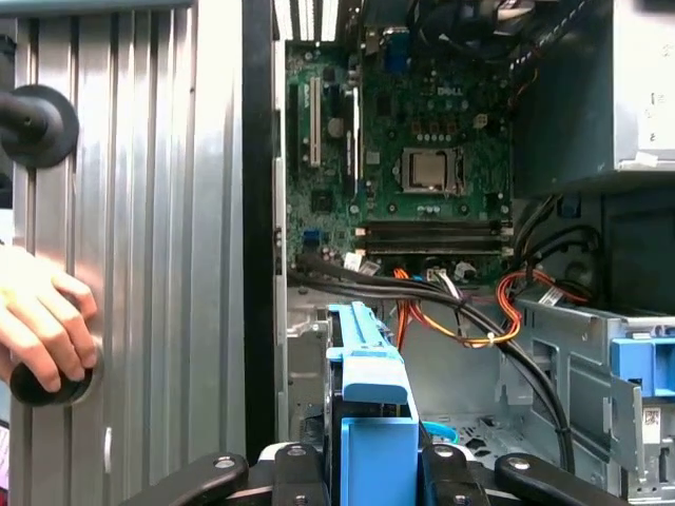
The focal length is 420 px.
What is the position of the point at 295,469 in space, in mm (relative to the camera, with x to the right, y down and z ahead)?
(-10, 52, 101)

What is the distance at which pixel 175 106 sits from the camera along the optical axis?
1.417 ft

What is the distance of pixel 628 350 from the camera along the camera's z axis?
0.28 metres

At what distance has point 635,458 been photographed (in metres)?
0.27

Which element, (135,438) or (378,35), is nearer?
(378,35)

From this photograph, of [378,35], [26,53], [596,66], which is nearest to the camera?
[596,66]

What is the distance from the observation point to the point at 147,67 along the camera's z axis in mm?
427

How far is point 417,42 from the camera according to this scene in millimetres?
363

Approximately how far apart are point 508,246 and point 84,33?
0.48 metres

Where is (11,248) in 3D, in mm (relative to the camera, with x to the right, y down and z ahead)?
(-332, -10, 418)

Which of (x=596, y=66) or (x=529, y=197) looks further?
(x=529, y=197)

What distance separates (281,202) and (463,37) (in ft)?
0.73

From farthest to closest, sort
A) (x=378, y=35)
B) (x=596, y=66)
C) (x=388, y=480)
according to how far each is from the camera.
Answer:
(x=378, y=35) > (x=596, y=66) > (x=388, y=480)

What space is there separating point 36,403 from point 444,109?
48.0cm

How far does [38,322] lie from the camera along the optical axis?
0.36 meters

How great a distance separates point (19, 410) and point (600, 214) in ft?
2.10

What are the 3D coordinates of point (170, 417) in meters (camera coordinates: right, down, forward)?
(-0.175, 0.166, 0.432)

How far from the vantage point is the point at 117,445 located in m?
0.43

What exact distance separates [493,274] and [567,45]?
0.707 feet

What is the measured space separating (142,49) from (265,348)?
13.98 inches

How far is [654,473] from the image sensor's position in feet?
0.96

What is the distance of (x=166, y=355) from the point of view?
1.417 ft

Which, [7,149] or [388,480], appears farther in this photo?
[7,149]
